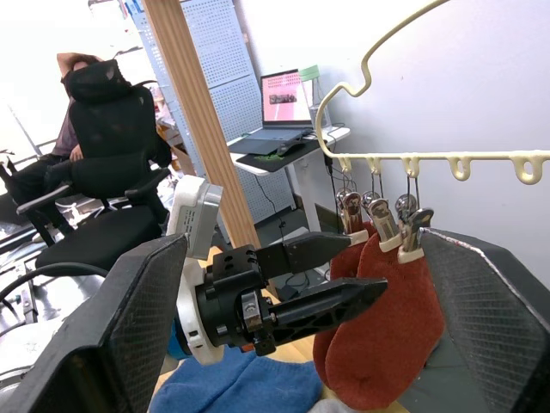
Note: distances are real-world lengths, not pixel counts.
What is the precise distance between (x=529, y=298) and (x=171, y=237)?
8.9 cm

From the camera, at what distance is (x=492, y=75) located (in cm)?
80.1

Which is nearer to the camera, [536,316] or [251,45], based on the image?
[536,316]

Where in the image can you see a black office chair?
(106, 129)

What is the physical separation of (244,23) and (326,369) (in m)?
1.67

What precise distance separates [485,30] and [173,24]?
0.72 metres

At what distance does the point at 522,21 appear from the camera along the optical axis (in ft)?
2.33

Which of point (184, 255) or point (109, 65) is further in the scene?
point (109, 65)

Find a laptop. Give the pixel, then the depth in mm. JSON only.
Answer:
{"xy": [284, 100], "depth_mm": 1408}

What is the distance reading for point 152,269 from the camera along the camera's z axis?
7.7 cm

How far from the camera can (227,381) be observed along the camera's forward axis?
0.40 meters

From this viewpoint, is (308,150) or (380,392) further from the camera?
(308,150)

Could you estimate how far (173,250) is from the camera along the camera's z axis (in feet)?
0.31

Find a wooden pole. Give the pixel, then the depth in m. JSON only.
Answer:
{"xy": [202, 120], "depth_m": 0.500}

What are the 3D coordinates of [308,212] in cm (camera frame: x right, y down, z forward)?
(12.2, 2.2, 128.3)

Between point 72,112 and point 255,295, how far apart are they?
1.65m

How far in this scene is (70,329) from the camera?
6.2 cm

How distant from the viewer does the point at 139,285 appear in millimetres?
71

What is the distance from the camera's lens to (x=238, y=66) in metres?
1.65

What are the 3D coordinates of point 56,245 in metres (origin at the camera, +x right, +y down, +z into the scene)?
(-0.908, 0.162, 1.372)
